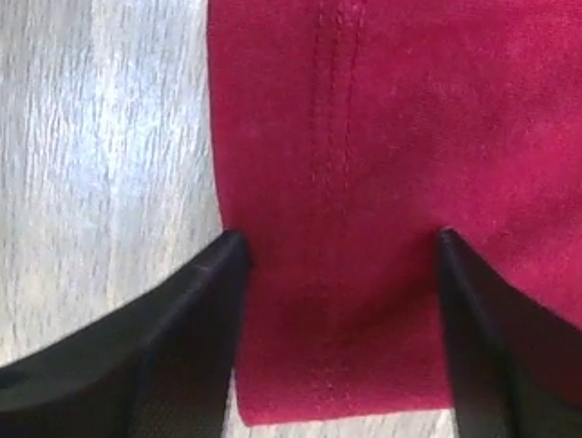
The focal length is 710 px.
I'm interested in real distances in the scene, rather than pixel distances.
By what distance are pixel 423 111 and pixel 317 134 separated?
21mm

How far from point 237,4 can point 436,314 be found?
0.076 metres

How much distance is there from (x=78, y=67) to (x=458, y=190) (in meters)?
0.078

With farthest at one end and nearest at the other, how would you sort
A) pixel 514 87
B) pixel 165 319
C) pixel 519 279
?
pixel 519 279 > pixel 514 87 > pixel 165 319

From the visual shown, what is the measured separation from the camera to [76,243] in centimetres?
15.8

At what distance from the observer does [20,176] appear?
5.96 inches

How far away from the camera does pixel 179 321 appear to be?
0.102 m

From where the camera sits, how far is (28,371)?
0.277 feet

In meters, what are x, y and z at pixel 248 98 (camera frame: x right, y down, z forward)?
(-0.008, -0.023, 0.134)

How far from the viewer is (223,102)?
137 mm

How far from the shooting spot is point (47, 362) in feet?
0.286

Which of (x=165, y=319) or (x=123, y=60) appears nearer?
(x=165, y=319)

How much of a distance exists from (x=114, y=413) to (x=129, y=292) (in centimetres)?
8.7

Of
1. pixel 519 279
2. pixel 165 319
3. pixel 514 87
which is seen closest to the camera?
pixel 165 319

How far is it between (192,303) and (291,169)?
4.1 centimetres

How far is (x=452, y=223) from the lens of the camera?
143 mm

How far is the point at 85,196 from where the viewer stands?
15.3 cm

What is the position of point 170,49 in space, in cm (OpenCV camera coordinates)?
(-2.3, -3.3, 13.7)

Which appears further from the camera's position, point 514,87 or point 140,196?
point 140,196

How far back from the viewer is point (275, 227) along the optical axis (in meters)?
0.146

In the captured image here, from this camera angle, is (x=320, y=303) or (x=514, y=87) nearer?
(x=514, y=87)

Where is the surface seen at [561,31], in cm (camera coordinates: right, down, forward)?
(5.0, -3.4, 12.5)

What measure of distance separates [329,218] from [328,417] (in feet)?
0.155
